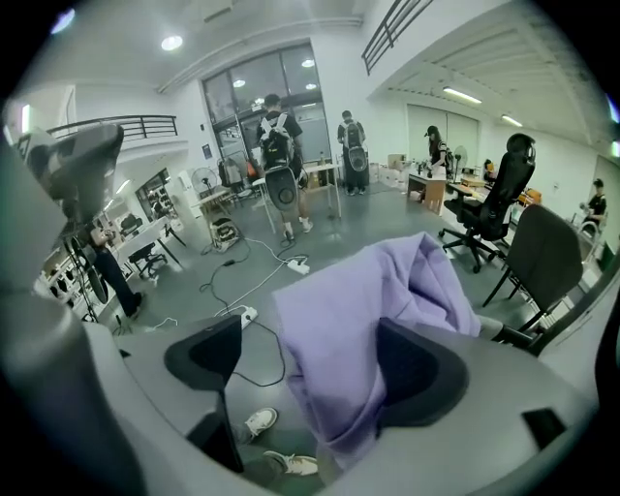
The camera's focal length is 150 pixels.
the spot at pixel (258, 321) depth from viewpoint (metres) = 1.1
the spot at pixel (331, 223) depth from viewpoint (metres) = 2.3
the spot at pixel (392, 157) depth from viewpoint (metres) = 4.1
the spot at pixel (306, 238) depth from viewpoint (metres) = 2.0
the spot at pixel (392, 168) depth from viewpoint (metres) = 4.3
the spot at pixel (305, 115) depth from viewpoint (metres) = 3.8
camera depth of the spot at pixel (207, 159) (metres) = 4.4
